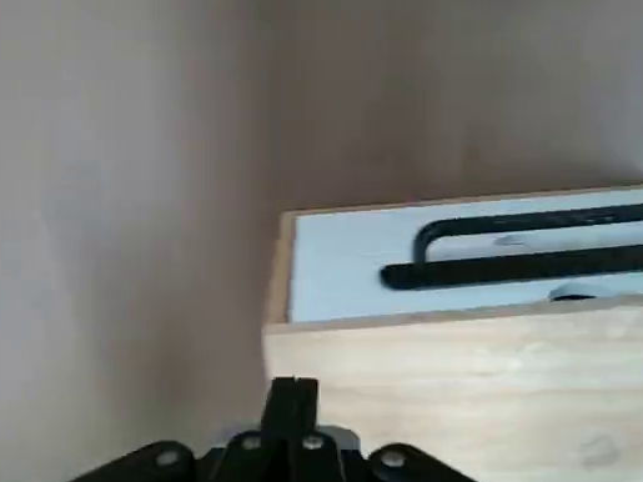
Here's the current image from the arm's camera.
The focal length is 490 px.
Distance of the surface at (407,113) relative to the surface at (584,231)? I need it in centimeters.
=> 17.2 centimeters
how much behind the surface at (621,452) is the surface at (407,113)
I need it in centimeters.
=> 14.2 centimeters
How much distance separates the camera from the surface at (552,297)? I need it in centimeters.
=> 25.2 centimeters
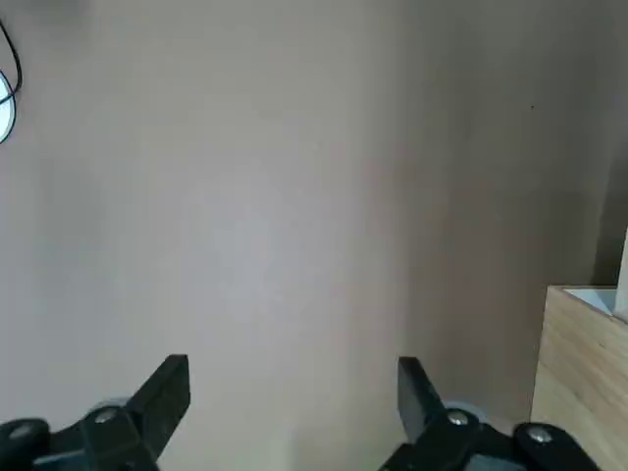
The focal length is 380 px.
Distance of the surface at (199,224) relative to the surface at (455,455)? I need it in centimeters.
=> 54.9 centimeters
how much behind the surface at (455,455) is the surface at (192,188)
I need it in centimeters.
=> 49.2 centimeters
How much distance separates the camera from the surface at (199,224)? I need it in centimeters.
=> 58.4 centimeters
